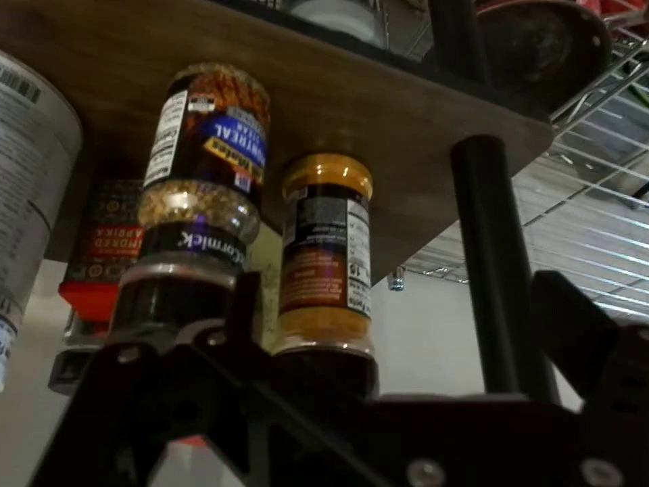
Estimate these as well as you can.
Locate a black post with one point. If it isn't there, say 'missing'.
Answer: <490, 250>
Depth to point <205, 161>, please.
Answer: 21.1 cm
The orange-brown label at <323, 256> and point <153, 110>: distance? If it isn't there, say 'missing'.
Answer: 12.1 cm
